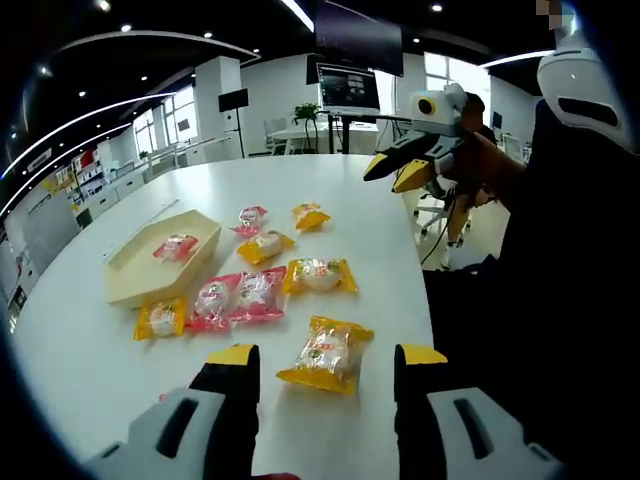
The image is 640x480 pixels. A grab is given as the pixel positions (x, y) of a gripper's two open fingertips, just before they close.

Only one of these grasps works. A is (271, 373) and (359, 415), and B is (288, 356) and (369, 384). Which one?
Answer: B

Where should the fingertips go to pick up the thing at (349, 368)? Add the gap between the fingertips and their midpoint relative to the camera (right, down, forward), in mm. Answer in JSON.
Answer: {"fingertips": [[284, 347], [376, 371]], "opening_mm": 73, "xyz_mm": [2, 86, 139]}

